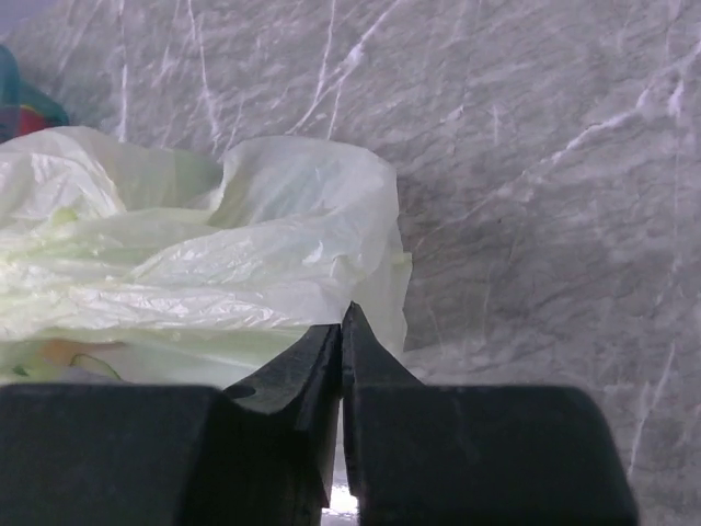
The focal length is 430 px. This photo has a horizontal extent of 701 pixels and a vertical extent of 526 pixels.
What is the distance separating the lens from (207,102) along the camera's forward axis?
394 mm

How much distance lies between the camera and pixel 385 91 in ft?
1.033

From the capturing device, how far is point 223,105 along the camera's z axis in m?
0.384

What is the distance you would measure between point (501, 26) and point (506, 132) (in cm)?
7.9

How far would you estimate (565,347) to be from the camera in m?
0.228

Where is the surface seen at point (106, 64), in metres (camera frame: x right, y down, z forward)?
(-0.287, -0.224, 0.484)

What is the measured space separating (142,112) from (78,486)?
480 millimetres

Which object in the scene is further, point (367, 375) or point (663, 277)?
point (663, 277)

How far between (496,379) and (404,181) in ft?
0.454

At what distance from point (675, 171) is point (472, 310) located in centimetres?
13.0

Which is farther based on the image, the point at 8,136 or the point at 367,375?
the point at 8,136

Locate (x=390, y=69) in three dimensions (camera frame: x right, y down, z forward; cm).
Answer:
(2.3, -14.1, 31.7)

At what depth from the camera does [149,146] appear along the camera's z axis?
41.6 cm

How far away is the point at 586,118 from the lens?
25.1 centimetres

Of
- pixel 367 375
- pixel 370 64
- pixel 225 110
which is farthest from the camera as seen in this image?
pixel 225 110

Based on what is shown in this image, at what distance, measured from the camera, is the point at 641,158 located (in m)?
0.234

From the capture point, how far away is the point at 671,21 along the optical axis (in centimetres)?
24.4
